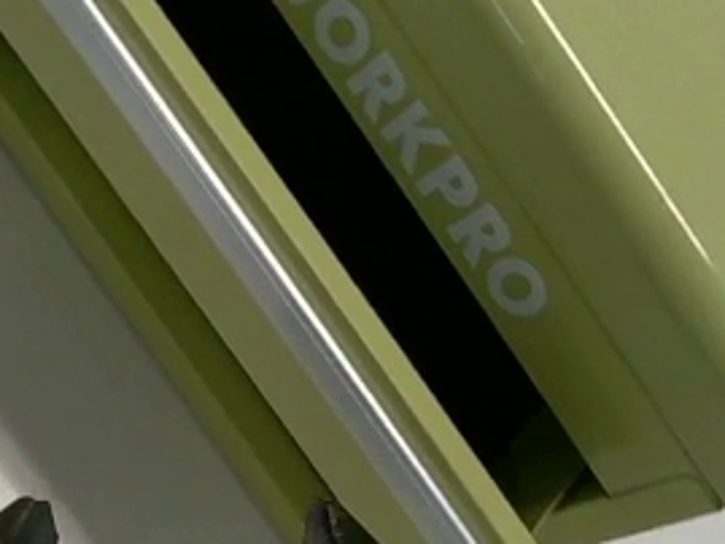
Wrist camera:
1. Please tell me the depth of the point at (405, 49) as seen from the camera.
0.292 m.
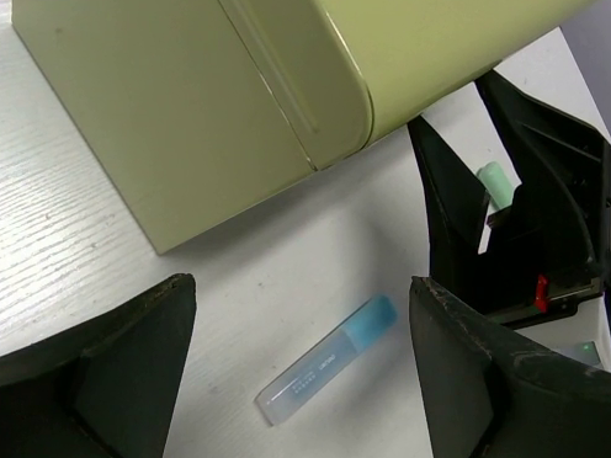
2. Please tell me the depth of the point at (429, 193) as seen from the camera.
0.280 m.
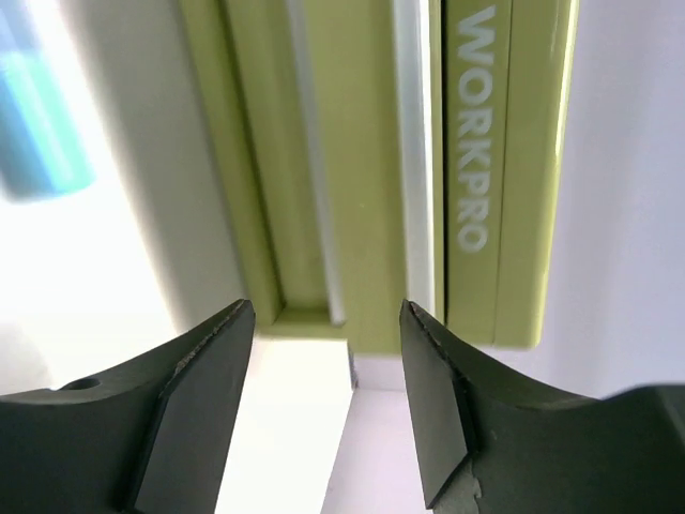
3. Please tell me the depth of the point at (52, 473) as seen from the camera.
0.053 m.
